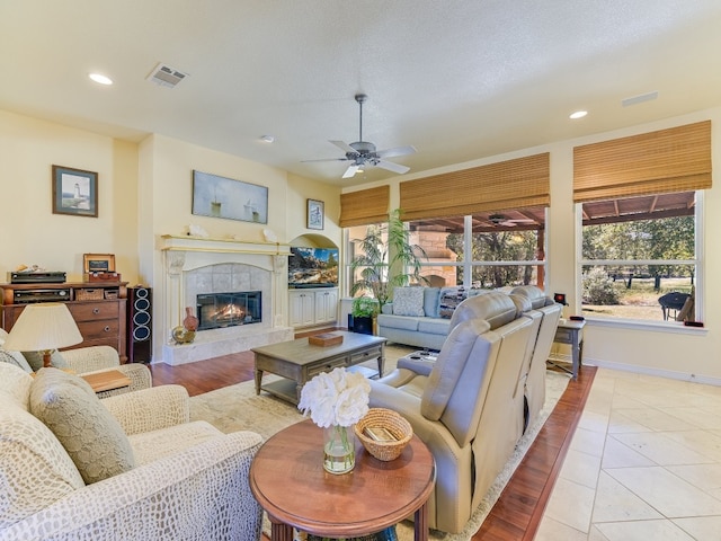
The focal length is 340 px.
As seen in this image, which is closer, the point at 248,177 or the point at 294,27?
the point at 294,27

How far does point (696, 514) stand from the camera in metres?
1.76

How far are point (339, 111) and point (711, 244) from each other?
433 centimetres

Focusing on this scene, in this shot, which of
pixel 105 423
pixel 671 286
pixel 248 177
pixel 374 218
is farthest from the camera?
pixel 374 218

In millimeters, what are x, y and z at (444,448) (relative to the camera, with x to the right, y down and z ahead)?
(368, 777, 1471)

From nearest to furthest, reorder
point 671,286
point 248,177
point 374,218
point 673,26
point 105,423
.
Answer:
point 105,423 → point 673,26 → point 671,286 → point 248,177 → point 374,218

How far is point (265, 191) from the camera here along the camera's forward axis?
223 inches

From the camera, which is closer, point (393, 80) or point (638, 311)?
point (393, 80)

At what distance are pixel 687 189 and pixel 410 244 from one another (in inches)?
148

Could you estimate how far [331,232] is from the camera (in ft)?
23.1

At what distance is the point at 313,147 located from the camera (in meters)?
4.79

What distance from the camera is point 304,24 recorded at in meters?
2.37

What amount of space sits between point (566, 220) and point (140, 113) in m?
5.44

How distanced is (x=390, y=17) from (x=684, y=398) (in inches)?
169

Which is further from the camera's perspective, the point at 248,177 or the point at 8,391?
the point at 248,177

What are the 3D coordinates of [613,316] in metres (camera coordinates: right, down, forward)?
(3.25, 0.59, 4.32)

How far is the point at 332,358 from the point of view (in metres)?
3.09

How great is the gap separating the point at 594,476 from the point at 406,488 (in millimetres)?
1759

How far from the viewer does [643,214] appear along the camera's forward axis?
414cm

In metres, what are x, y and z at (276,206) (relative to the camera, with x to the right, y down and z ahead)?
(-1.47, -1.11, 5.86)

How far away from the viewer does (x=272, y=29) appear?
2436mm

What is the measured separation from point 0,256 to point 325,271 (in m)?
4.60

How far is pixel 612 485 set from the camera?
200 centimetres
